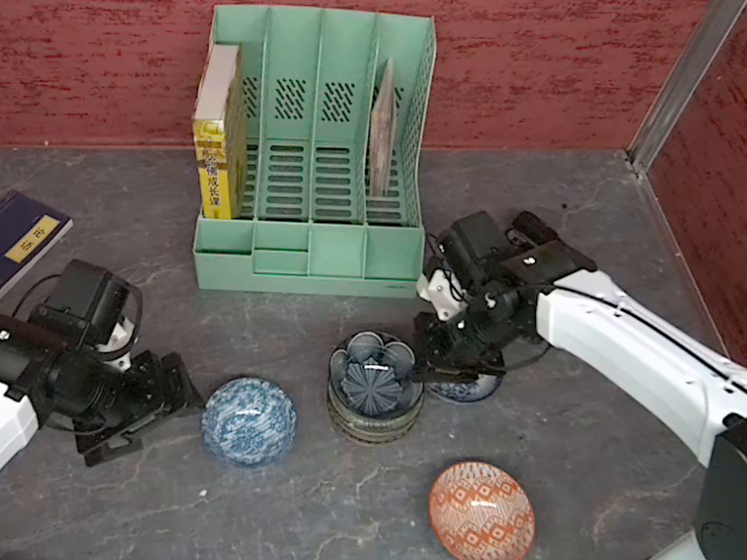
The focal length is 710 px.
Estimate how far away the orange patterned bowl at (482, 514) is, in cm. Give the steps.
Actual span ≈ 11.2 cm
Edges: (448, 549), (517, 480)
Apparent span = √((517 − 448)² + (549 − 480)²) = 98 px
Depth = focal length × actual span ÷ apparent span = 710 × 11.2 ÷ 98 = 81.1 cm
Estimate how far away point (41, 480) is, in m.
0.88
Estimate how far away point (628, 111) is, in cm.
120.9
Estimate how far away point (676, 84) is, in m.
1.13
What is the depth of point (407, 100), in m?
1.16
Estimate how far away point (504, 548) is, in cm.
80.5
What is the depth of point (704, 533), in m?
0.49
